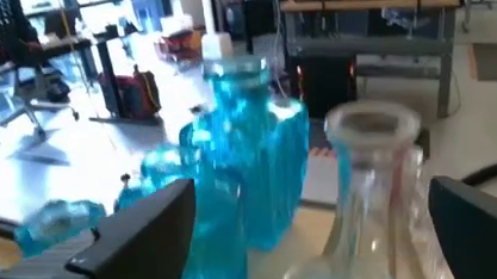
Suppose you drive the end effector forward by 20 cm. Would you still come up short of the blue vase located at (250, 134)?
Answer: no
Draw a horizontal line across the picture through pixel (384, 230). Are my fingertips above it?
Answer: yes
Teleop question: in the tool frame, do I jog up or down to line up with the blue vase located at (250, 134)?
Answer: down
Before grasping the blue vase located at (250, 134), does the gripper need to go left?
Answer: yes
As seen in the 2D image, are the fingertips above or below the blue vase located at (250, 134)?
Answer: below
